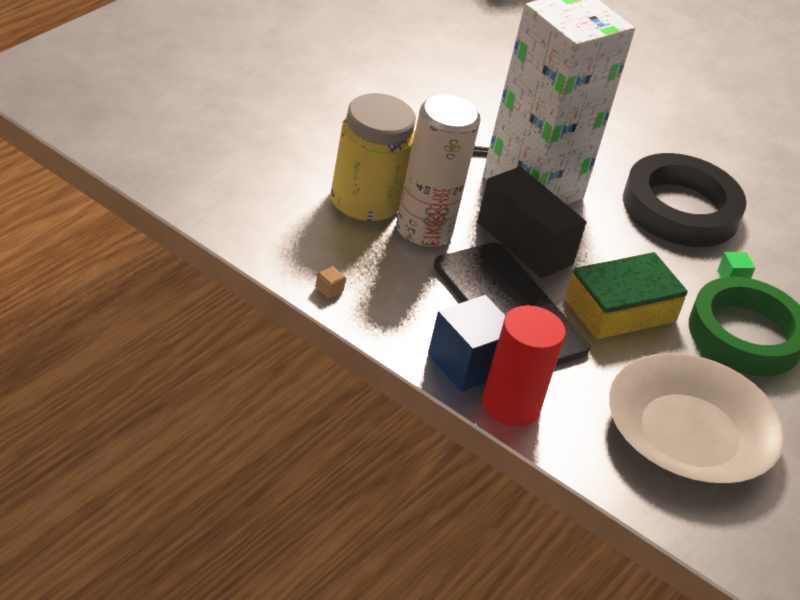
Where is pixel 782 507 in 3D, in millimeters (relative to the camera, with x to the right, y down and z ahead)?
(302, 164, 1277)

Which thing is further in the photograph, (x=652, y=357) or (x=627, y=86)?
(x=627, y=86)

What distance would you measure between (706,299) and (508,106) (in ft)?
0.828

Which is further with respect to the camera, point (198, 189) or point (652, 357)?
point (198, 189)

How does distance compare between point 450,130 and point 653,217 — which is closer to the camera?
point 450,130

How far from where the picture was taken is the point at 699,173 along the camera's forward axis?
157.2cm

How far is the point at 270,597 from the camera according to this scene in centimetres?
194.9

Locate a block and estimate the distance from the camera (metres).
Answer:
(736,265), 1.467 metres

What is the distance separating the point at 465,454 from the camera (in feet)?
7.164

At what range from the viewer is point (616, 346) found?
1390 mm

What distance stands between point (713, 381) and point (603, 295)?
117 mm

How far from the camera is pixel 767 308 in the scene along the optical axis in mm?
1449

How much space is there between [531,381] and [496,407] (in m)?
0.043

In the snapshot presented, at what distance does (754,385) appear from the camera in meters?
1.349

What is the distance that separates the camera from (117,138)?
4.902 ft

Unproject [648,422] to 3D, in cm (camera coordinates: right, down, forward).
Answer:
(20.3, 10.0, 131.9)

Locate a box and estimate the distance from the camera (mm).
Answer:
[531, 221], 1426 mm

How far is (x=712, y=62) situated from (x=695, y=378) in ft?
1.769

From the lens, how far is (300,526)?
2041 mm
